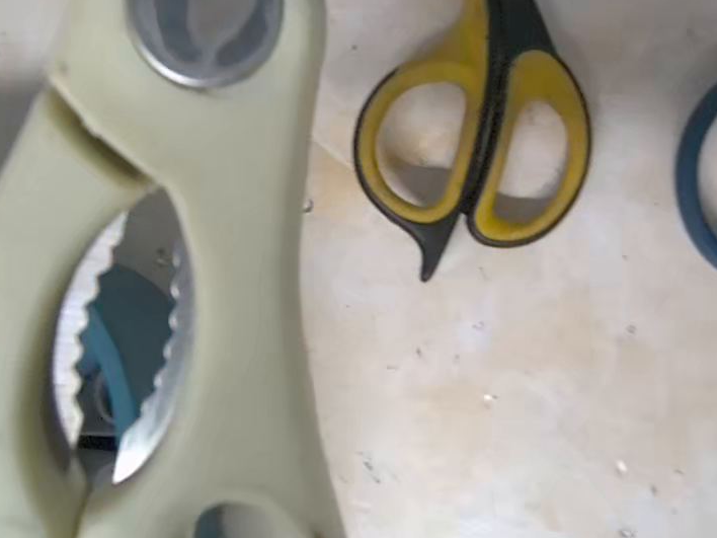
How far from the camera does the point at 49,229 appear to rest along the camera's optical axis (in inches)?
2.83

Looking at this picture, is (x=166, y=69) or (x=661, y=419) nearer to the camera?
(x=166, y=69)

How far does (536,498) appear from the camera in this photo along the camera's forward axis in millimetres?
213

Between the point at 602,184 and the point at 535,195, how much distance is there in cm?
1.9

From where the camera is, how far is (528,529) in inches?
8.41

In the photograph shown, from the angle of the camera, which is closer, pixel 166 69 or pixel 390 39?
pixel 166 69

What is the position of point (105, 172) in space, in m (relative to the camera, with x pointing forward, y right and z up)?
(0.072, -0.028, 0.010)

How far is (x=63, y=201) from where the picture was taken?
0.235 ft

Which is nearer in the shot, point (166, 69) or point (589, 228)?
point (166, 69)

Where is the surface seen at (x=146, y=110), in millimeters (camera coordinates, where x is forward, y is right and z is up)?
(70, -23, 16)

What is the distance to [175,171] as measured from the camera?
72 mm

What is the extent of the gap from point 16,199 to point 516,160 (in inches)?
6.49

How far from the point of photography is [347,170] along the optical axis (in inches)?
8.62

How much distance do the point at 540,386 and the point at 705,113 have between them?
86 mm

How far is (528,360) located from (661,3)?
10.5 cm

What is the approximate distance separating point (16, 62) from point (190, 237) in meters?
0.204

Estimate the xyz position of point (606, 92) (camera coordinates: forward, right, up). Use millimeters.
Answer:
(206, 72, 49)

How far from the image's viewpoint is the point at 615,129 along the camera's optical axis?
206 millimetres

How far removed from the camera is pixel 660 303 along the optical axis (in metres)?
0.206

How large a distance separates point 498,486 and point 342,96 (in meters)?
0.123

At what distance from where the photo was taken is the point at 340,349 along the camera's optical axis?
22.1cm
